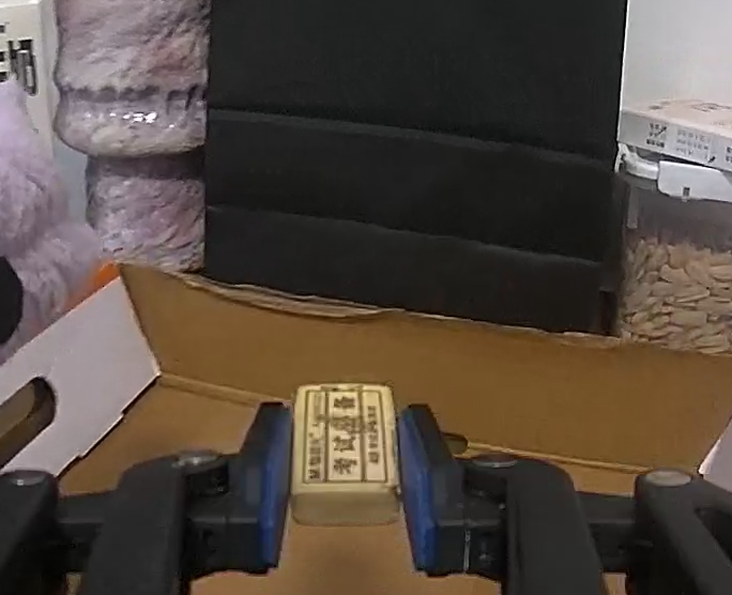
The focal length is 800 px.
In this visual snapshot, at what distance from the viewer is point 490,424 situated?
37.9 centimetres

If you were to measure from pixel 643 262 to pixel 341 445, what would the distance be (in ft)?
1.226

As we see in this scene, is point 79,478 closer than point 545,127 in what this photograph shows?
Yes

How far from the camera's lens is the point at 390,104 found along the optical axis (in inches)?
17.70

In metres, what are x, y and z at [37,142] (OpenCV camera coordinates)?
(-0.075, -0.034, 0.168)

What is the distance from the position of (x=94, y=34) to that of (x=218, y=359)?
22.5 centimetres

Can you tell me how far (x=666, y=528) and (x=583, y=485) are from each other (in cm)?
29.2

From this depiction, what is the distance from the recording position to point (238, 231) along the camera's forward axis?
512mm

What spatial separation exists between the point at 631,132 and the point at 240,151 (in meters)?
0.239

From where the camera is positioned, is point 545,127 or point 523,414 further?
point 545,127

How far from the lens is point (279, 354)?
398 millimetres

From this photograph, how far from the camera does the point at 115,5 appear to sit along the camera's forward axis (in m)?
0.454

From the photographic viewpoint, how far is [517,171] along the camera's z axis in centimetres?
43.9

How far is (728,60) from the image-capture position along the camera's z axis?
1.575 ft

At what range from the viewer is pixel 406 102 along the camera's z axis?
0.446 m

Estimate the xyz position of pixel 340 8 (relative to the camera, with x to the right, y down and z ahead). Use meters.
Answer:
(-0.014, -0.166, 0.437)

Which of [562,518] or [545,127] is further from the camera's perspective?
[545,127]
